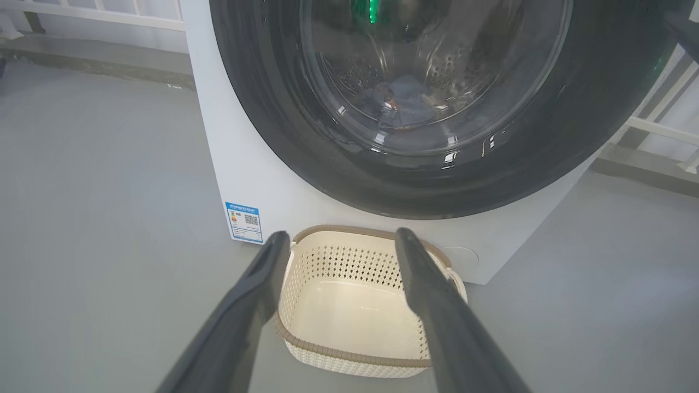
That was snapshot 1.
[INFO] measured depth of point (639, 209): 0.98 m
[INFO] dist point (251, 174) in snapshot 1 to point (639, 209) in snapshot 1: 1.40 m
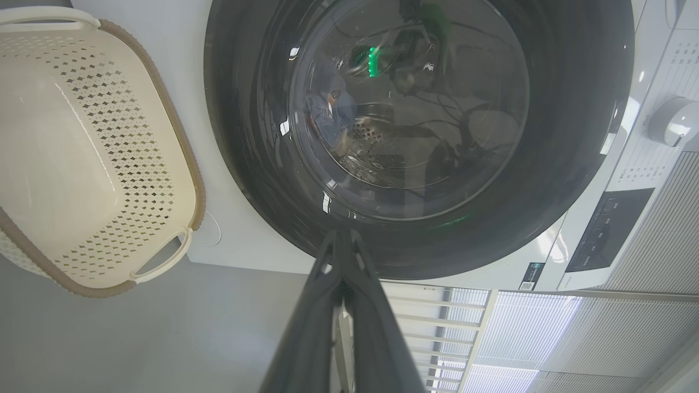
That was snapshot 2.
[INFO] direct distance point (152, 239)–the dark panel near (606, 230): 0.66 m
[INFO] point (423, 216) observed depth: 0.39 m
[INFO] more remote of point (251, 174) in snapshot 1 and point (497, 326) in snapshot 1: point (497, 326) in snapshot 1
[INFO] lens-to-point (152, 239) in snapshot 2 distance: 0.36 m
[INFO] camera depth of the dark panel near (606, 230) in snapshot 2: 0.39 m
